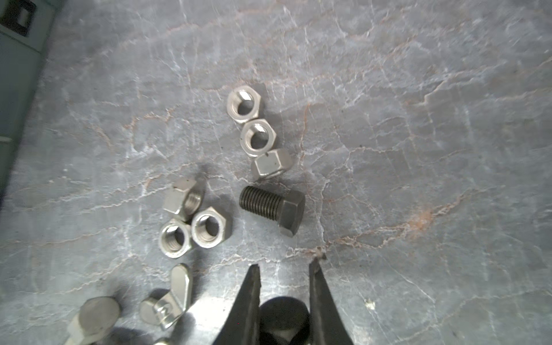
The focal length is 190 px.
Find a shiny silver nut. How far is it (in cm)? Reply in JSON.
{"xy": [244, 103], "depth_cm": 14.7}
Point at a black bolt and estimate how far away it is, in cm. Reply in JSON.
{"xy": [280, 209], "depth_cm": 11.9}
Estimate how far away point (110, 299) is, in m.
0.14
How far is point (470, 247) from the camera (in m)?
0.12
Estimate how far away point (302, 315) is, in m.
0.07
